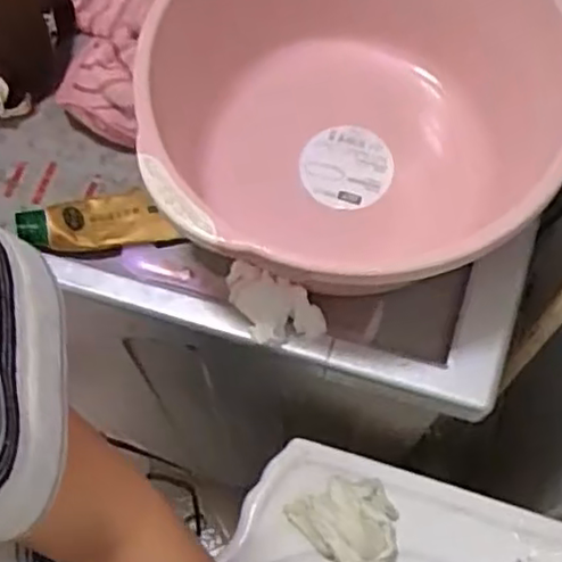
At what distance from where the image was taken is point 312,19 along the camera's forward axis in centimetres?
67.5

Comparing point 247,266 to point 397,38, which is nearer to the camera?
point 247,266

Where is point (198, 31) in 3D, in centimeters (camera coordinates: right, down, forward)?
(-7.0, -20.7, 65.2)

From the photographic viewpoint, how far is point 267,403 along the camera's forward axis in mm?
744

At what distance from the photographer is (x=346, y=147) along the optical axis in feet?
2.186

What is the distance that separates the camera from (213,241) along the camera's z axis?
1.624 ft

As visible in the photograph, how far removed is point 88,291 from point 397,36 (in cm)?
34.1

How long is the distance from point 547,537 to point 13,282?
1.810ft

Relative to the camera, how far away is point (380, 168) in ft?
2.175

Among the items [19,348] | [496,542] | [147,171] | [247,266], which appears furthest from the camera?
[496,542]

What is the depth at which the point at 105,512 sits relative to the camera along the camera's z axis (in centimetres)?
32.9

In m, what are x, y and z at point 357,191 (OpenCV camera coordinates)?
(0.065, -0.074, 0.652)

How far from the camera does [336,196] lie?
25.65 inches

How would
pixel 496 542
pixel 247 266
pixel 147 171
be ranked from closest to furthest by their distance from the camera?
1. pixel 147 171
2. pixel 247 266
3. pixel 496 542

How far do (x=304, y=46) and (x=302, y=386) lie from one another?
0.981ft

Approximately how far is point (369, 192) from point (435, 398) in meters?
0.187

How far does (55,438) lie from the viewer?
0.295 meters

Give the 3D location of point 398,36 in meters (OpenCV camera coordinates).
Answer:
(0.099, -0.206, 0.671)

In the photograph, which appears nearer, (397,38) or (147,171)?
(147,171)

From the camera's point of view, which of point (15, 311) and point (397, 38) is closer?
point (15, 311)

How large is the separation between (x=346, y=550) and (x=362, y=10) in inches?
18.01

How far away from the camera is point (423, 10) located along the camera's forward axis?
25.46 inches

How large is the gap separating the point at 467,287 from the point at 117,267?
282 millimetres
